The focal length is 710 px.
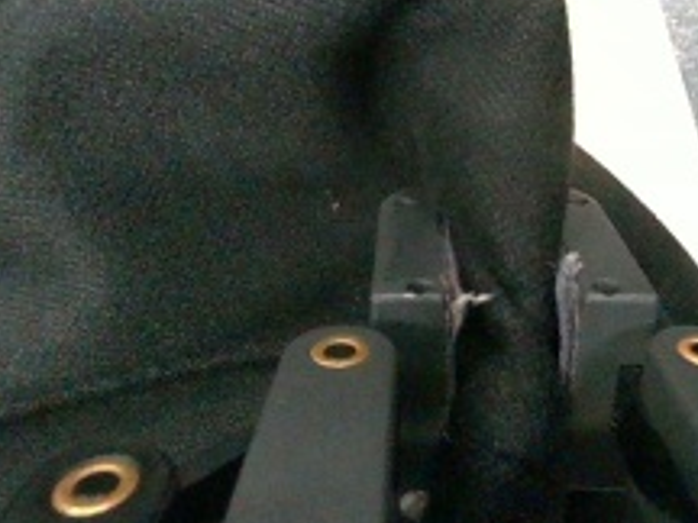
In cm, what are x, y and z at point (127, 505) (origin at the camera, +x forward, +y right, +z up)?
(5.9, -1.7, -1.9)

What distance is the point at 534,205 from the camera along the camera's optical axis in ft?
0.283

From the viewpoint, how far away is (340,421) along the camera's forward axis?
6.5 centimetres

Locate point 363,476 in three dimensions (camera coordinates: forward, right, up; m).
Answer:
(0.058, 0.001, -0.017)

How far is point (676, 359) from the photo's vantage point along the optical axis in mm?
71

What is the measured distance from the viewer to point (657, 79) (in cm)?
30.4

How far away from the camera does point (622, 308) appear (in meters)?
0.077

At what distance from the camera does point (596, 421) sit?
8.0 centimetres

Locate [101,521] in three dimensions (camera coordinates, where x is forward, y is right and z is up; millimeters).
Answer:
(58, -19, -20)

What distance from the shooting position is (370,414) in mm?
66

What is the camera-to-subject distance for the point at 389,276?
8.4 centimetres

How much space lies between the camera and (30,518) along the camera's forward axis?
59 mm
